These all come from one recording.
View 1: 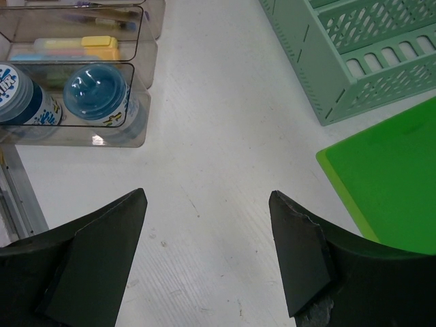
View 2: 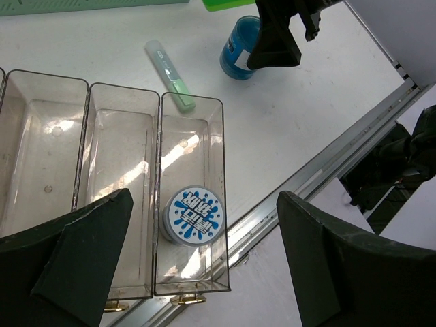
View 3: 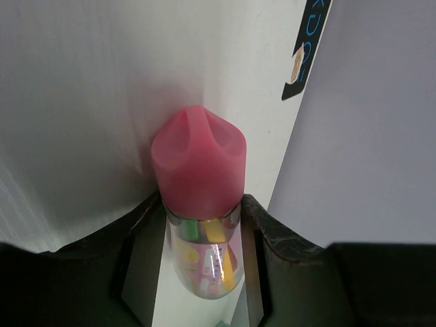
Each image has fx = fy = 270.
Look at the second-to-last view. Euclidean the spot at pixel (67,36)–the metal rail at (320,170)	43 centimetres.
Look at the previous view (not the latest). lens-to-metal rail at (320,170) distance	44 centimetres.
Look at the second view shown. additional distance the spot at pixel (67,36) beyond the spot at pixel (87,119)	8 centimetres.
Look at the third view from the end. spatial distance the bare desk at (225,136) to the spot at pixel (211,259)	14 centimetres.
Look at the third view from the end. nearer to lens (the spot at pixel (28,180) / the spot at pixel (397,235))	The spot at pixel (397,235).
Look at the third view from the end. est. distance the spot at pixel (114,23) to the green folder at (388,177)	38 centimetres.
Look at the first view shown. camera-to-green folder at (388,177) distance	29 centimetres.
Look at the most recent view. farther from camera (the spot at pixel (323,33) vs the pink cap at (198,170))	The spot at pixel (323,33).
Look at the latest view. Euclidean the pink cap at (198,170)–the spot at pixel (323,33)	17 centimetres.
